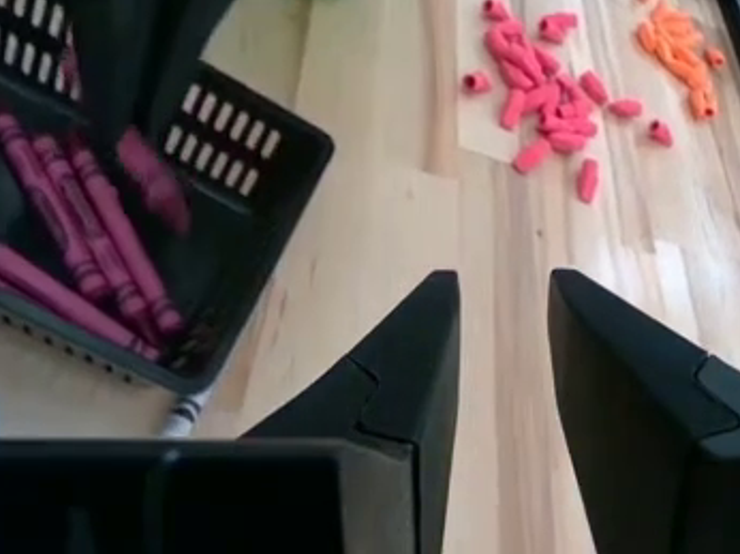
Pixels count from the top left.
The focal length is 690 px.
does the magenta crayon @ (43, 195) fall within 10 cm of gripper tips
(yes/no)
No.

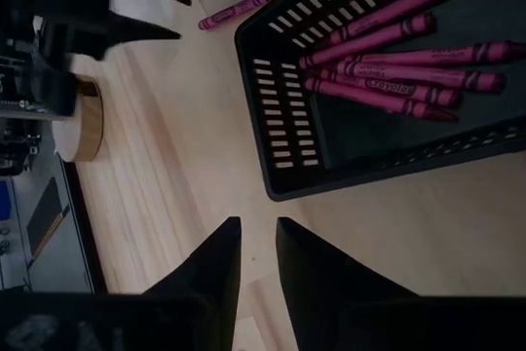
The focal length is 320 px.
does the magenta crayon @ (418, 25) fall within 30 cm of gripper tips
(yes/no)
Yes.

